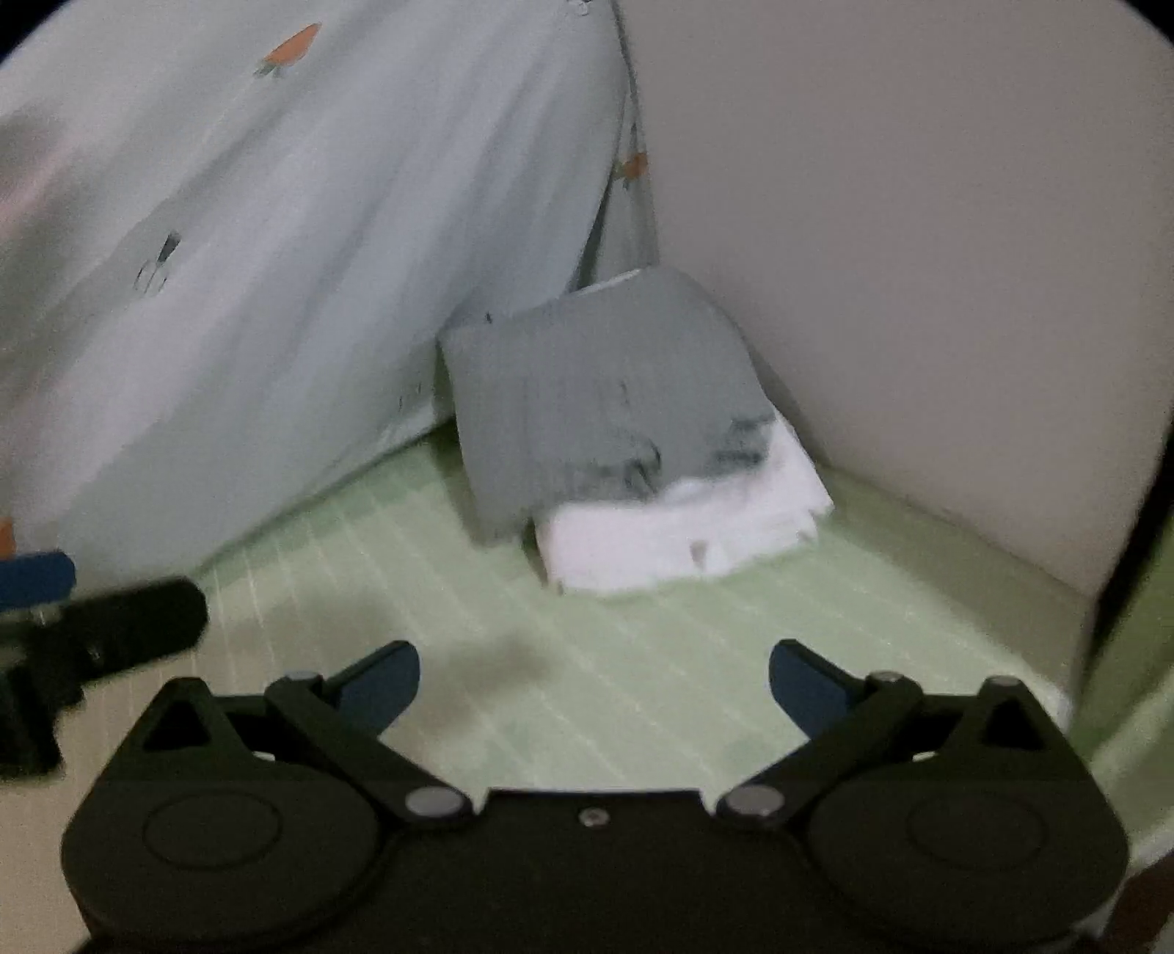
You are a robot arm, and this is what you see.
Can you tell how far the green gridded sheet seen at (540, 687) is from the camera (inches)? The green gridded sheet seen at (540, 687) sits about 13.6 inches away.
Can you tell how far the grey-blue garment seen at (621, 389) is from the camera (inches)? The grey-blue garment seen at (621, 389) sits about 17.4 inches away.
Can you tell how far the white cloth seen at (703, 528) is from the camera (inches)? The white cloth seen at (703, 528) sits about 15.6 inches away.
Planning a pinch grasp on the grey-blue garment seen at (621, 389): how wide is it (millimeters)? I'd put it at 265 millimeters.
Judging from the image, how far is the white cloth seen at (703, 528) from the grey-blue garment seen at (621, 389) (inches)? Looks like 5.3 inches.
